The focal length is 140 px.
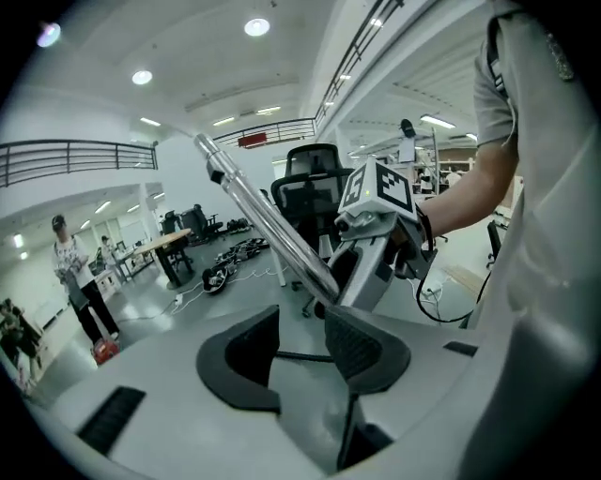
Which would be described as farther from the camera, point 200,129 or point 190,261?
point 200,129

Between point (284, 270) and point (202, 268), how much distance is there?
1.637m

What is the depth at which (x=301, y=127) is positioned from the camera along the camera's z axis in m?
5.194

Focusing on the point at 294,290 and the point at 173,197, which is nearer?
the point at 294,290

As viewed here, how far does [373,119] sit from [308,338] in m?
4.957

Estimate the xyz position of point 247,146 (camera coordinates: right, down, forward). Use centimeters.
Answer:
(-213.6, -366.0, 499.3)

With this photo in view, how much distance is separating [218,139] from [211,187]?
280.7 cm

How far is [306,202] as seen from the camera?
0.802m

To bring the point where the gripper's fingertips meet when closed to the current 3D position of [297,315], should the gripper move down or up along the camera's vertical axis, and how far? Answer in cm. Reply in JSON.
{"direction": "down", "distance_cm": 63.4}

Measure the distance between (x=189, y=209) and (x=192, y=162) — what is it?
4.918ft

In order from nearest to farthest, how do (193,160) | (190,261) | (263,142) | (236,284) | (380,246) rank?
(380,246) < (236,284) < (190,261) < (193,160) < (263,142)

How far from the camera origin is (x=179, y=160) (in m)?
3.371

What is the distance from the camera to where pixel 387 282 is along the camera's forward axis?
136 millimetres

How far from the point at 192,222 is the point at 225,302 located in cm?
326.8

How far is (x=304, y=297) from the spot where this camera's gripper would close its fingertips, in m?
1.347

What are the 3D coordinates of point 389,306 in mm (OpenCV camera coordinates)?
(760, 594, 1031)

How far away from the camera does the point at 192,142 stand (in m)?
3.269

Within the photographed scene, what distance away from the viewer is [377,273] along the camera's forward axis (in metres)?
0.134

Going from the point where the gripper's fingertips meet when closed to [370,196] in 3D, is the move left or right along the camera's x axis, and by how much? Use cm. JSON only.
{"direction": "right", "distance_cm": 6.5}

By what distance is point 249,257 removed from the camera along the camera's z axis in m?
2.375

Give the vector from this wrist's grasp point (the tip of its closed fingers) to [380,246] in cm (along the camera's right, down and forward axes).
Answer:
(7.7, -4.4, 2.8)

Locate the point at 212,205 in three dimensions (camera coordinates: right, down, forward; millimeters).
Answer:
(-2721, -972, 3964)

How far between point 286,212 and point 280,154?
5.186 m

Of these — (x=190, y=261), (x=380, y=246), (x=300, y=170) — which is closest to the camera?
(x=380, y=246)

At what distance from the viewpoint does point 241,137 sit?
494.5cm

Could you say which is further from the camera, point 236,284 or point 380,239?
point 236,284

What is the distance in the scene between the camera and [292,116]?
22.699 ft
